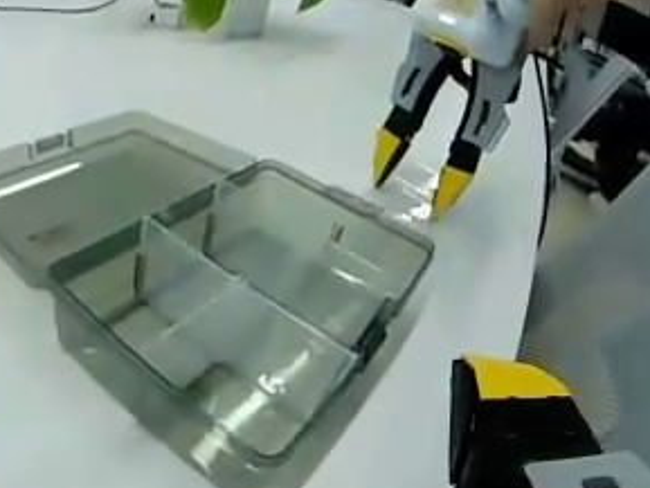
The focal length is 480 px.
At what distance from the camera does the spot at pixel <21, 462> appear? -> 141 mm.
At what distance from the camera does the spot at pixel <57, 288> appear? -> 160 mm.
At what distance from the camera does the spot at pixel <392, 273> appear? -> 273 mm.
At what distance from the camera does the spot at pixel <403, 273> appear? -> 256 mm.
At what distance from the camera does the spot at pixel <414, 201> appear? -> 400 mm.
